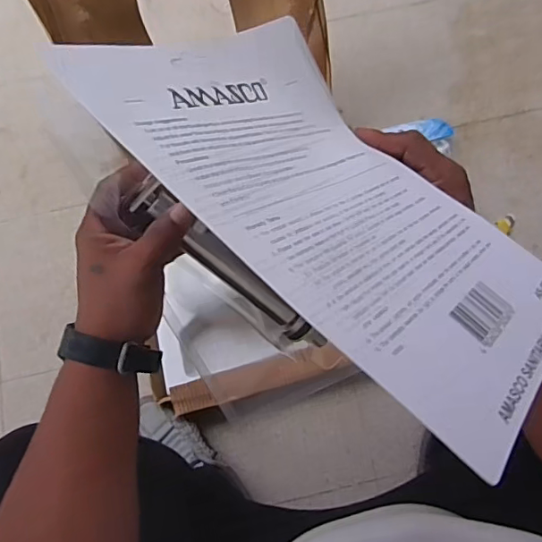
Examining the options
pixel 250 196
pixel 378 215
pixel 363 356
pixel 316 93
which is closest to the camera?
pixel 363 356

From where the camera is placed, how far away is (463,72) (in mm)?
1053

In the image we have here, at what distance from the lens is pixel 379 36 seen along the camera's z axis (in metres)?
1.074

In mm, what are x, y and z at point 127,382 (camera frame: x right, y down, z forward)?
(-112, 89, 412)

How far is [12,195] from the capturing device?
104.2cm

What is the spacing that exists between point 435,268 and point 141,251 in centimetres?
21.4

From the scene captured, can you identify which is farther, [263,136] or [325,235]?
[263,136]

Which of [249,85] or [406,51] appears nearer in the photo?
[249,85]

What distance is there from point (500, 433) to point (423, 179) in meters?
0.213

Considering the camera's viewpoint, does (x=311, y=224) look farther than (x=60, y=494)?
No

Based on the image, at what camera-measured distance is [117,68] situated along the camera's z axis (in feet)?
1.031

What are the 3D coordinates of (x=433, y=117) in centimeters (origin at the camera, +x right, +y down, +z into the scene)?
(33.5, -31.3, 103.0)

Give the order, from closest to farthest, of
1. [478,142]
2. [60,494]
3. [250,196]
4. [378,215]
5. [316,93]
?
[250,196] → [378,215] → [60,494] → [316,93] → [478,142]

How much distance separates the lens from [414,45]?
106.7 centimetres

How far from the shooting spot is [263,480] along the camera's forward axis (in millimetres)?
858

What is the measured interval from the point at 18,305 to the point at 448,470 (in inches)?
31.49

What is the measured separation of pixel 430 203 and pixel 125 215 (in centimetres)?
23.1

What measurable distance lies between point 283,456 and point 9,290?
0.590 m

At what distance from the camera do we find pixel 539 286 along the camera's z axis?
0.320 m

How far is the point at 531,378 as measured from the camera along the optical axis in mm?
252

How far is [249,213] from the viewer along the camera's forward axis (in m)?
0.262

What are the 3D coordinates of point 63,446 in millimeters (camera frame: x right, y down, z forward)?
(-145, 125, 369)

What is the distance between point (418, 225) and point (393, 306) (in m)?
0.089
